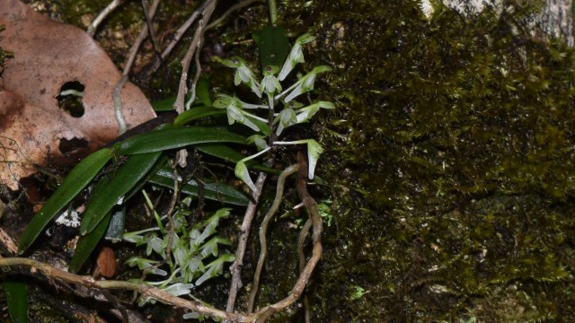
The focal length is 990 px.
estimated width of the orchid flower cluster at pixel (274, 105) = 0.033 meters
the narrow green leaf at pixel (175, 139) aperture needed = 0.006 meters
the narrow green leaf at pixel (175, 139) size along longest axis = 0.037 meters
